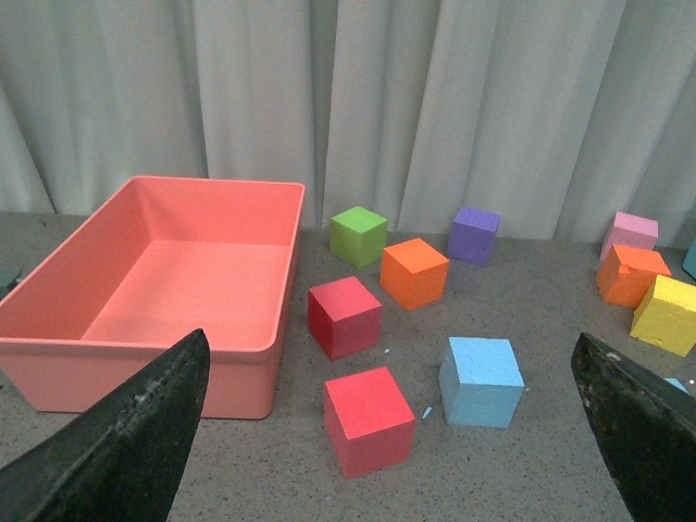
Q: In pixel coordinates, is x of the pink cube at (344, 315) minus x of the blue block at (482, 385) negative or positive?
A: negative
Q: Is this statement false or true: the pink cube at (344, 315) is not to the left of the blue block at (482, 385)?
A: false
